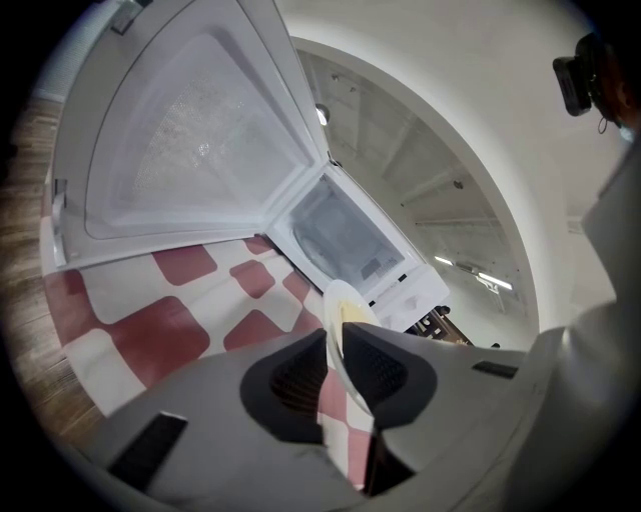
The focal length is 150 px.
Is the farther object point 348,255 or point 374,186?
point 374,186

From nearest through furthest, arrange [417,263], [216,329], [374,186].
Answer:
[216,329] < [417,263] < [374,186]

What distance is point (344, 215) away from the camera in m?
0.561

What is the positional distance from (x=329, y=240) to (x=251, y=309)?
0.424m

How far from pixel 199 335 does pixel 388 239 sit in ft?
1.173

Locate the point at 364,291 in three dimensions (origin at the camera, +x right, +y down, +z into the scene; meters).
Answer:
(0.089, 0.094, 0.380)

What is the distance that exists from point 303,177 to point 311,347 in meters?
0.288

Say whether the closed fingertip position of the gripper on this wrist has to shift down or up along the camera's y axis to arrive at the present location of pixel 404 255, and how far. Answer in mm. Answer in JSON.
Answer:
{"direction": "up", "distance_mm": 52}

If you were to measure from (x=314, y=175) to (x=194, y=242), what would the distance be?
0.258 meters

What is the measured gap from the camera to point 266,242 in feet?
1.176

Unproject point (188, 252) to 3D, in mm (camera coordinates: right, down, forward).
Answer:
(-196, -4, 167)

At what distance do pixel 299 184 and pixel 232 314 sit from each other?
261mm

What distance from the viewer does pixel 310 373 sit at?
7.9cm

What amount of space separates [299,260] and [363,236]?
308 millimetres

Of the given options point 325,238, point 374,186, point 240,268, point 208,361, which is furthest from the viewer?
point 374,186

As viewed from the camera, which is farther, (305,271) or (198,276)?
(305,271)

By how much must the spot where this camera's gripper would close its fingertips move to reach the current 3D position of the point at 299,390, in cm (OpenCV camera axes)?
(-2.5, 2.4, -4.1)

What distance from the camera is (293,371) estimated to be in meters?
0.065

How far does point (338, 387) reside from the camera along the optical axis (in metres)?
0.192

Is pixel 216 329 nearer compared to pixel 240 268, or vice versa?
pixel 216 329

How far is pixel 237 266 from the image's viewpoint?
0.231 m

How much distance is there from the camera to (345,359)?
9.9cm

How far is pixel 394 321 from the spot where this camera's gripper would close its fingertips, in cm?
27.8

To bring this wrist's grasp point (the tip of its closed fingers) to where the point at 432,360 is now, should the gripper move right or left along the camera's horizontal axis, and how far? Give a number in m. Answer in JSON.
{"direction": "right", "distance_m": 0.038}

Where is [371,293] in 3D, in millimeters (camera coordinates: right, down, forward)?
(100, 93, 353)

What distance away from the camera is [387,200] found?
11.546 ft

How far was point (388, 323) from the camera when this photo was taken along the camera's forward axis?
0.327 m
